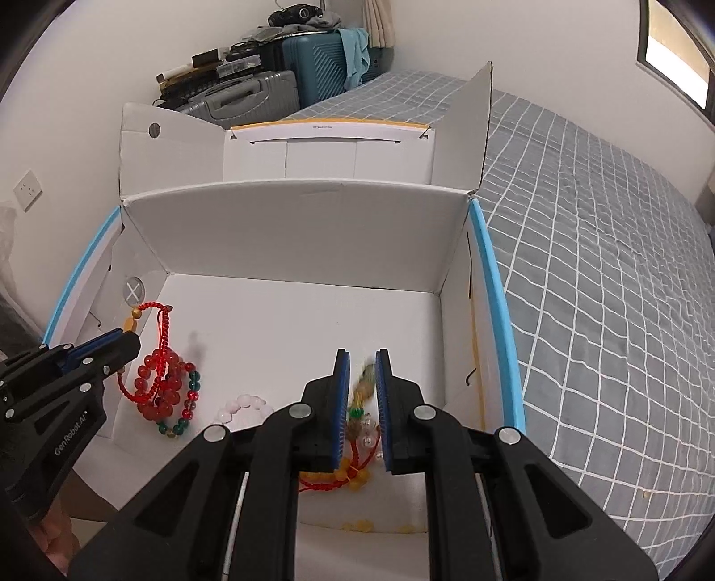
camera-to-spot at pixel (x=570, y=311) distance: 0.261 m.
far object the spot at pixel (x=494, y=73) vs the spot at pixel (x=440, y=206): The spot at pixel (x=494, y=73).
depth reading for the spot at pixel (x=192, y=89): 0.502 m.
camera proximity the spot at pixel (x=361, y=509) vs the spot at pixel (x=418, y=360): The spot at pixel (x=361, y=509).
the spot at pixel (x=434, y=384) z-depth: 0.219 m.
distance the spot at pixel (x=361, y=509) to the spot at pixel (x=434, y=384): 0.121 m.
